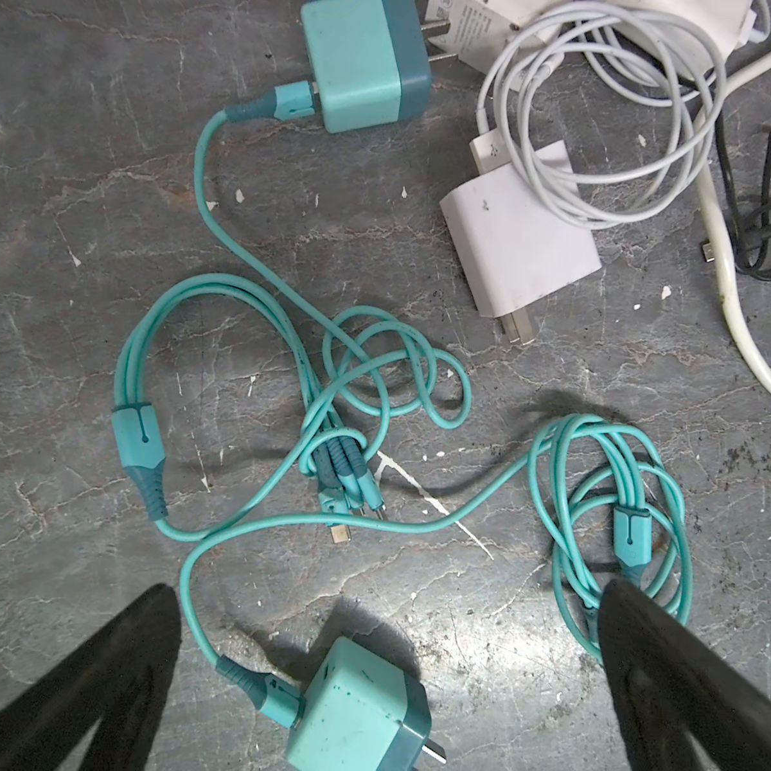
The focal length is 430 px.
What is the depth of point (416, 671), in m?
0.194
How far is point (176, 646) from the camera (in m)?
0.095
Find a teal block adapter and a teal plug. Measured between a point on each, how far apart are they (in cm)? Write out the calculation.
Teal block adapter: pixel (359, 721), depth: about 16.4 cm
Teal plug: pixel (363, 36), depth: about 17.1 cm
Gap across the image: about 24.9 cm
Depth gap = 17.1 - 16.4 = 0.7 cm
Distance = sqrt(gap across the image^2 + depth gap^2) = sqrt(24.9^2 + 0.7^2) = 24.9 cm
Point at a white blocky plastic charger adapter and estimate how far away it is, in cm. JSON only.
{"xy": [522, 252], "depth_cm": 17.0}
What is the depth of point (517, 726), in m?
0.197
